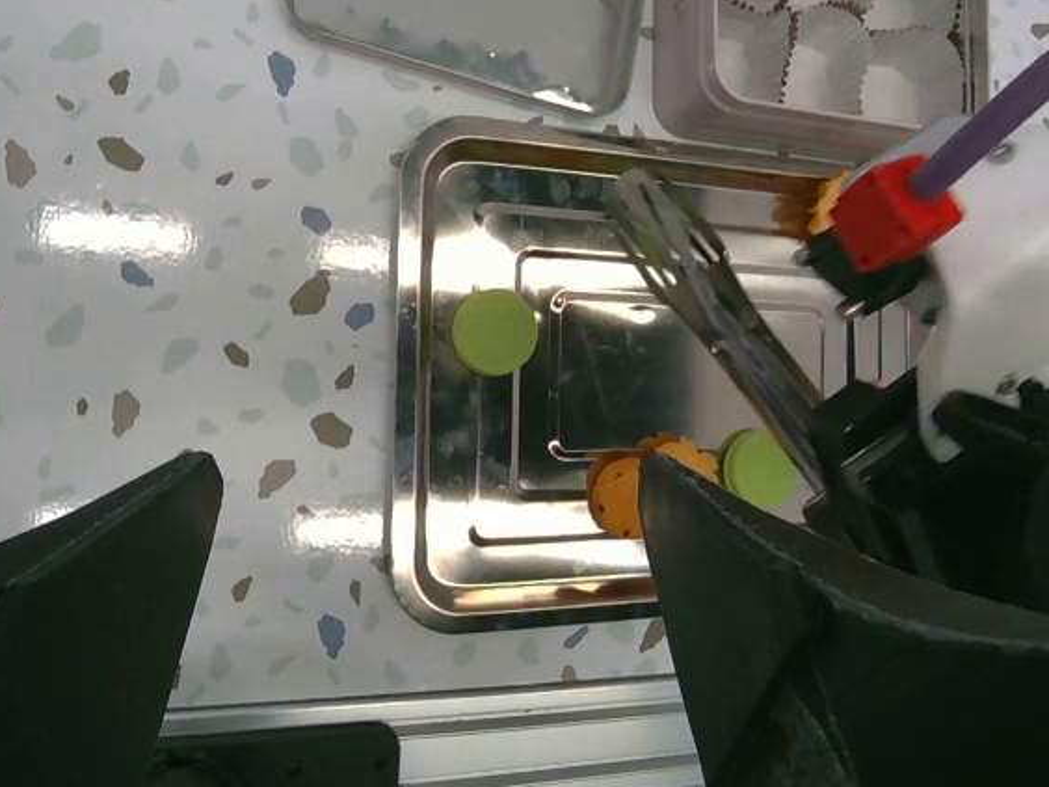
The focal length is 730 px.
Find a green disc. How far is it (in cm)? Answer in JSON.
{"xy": [493, 332], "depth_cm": 36.9}
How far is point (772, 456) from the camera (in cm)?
41.1
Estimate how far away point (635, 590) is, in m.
0.39
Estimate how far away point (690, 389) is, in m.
0.41
